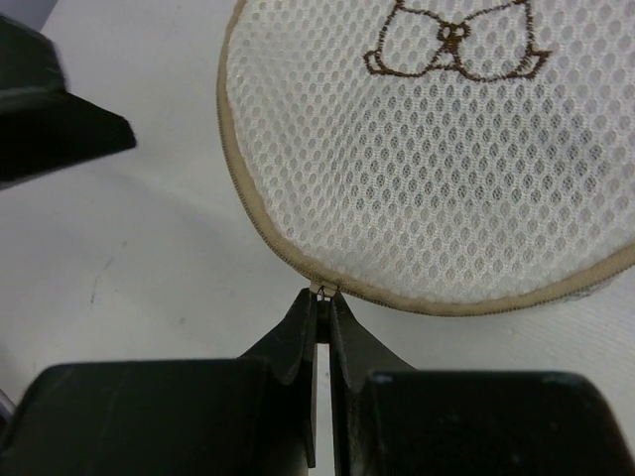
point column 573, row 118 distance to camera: 4.8 inches
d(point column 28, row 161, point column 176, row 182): 6.7 inches
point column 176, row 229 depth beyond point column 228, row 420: 11.4 inches
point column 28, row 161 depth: 6.4 inches
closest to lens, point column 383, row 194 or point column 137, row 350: point column 383, row 194
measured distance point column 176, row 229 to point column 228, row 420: 12.3 inches
